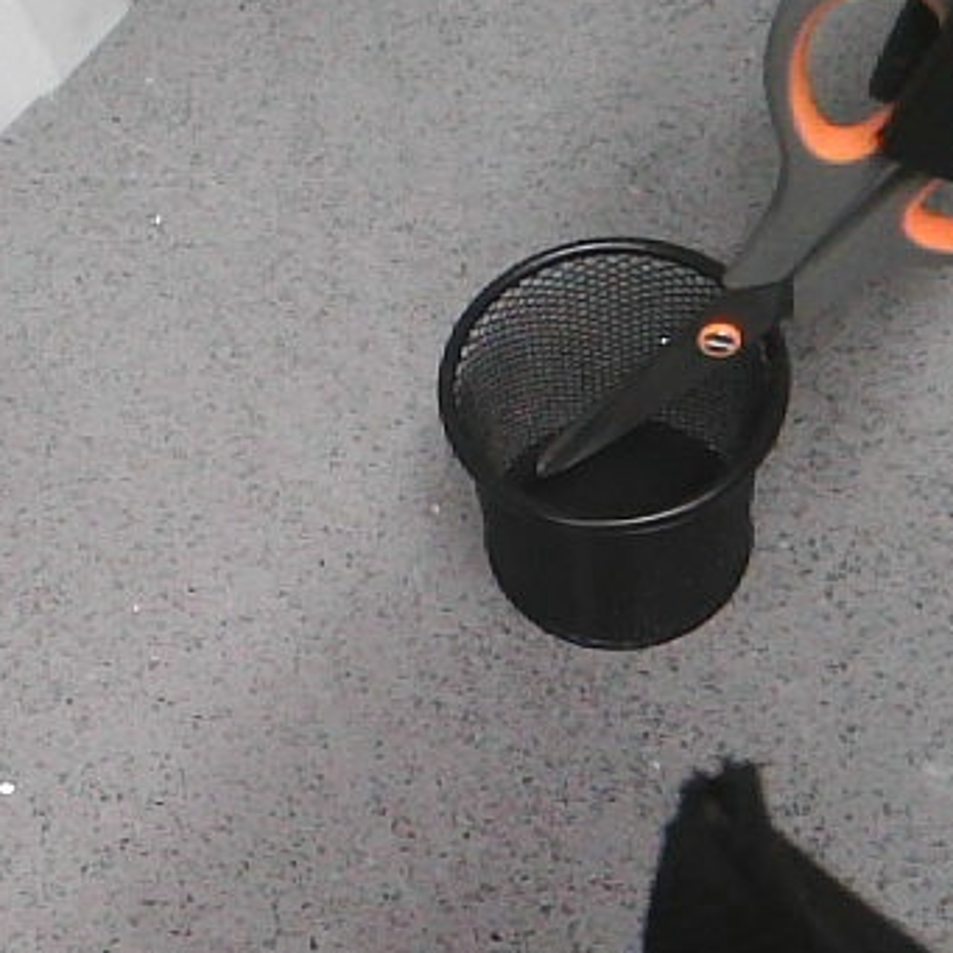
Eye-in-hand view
Centering the tool tip on the scissors at pixel (853,213) calls for a sideways translation of 13.2 cm to the right.
In the wrist camera frame, the gripper points at the scissors at pixel (853,213) by going up.
The approach-axis offset between the TCP and the scissors at pixel (853,213) is 21.6 cm.
